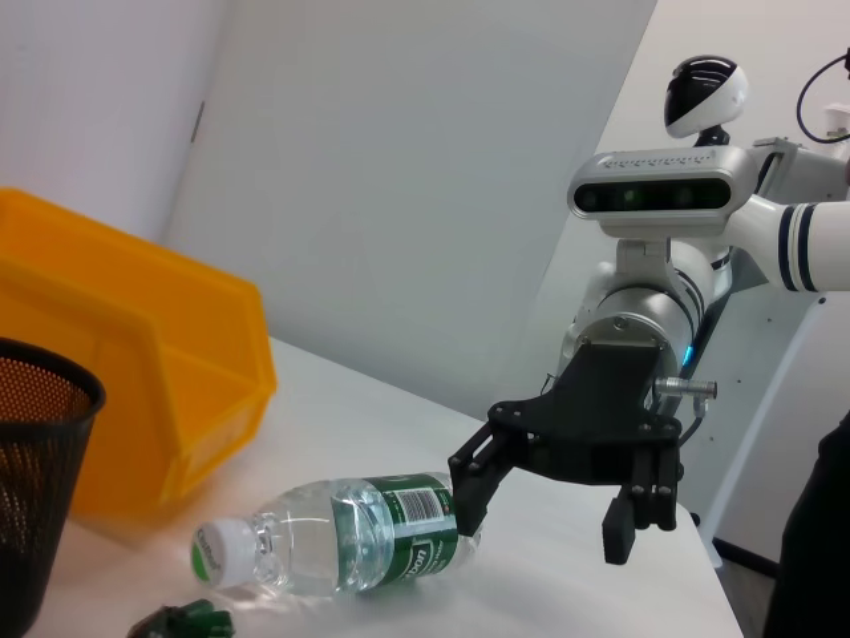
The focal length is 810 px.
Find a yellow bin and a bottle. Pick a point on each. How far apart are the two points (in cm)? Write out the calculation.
Yellow bin: pixel (130, 332), depth ≈ 39.8 cm
Bottle: pixel (347, 534), depth ≈ 42.0 cm
Gap across the image ≈ 14.8 cm
Depth gap = 42.0 - 39.8 = 2.2 cm
Distance = sqrt(gap across the image^2 + depth gap^2) = sqrt(14.8^2 + 2.2^2) = 15.0 cm
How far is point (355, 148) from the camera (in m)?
0.842
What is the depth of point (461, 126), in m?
0.822
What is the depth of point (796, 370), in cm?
258.7
